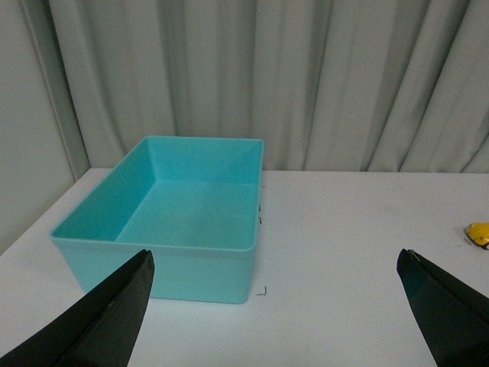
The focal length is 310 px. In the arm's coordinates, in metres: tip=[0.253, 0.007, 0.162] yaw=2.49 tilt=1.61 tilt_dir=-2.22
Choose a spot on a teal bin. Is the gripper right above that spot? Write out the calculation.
Teal bin: at (230, 276)
Going straight down, the gripper lands: below the image
Offset right in the image: about -0.021 m
Offset up in the image: about 0.188 m
Image right, in the arm's axes = (cos(yaw), sin(yaw)) = (cos(2.49), sin(2.49)) = (-0.795, 0.606)
Image up, in the arm's axes = (-sin(yaw), cos(yaw)) = (-0.606, -0.795)
Move = offset right * image right + offset up * image up = -0.021 * (-0.795, 0.606) + 0.188 * (-0.606, -0.795) = (-0.097, -0.162) m
New position = tip + move = (0.253, 0.007) + (-0.097, -0.162) = (0.156, -0.155) m
Distance to move = sqrt((-0.097)^2 + (-0.162)^2) = 0.189 m
Lined up (within 0.02 m)? 0.189 >= 0.02, so no
